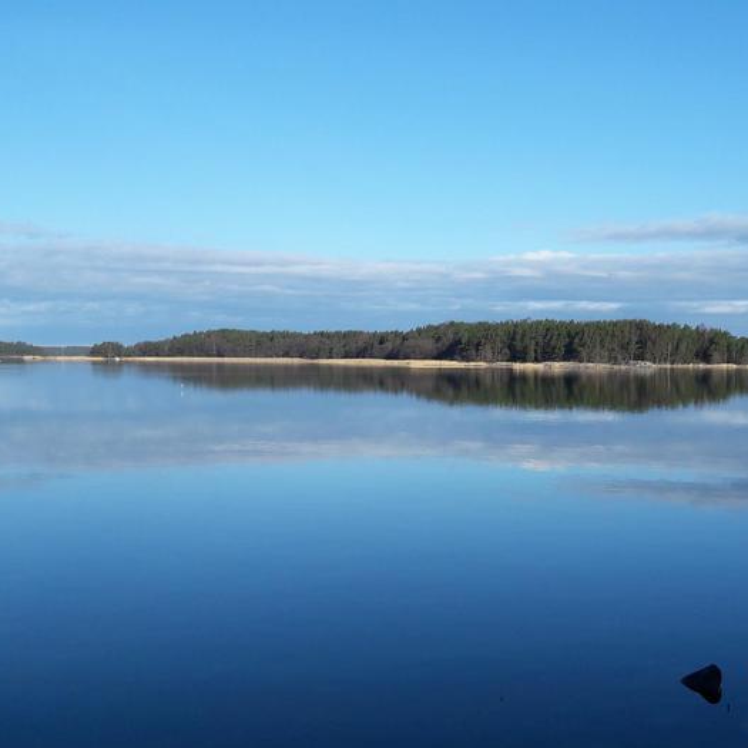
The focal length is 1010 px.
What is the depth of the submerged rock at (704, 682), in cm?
722.3
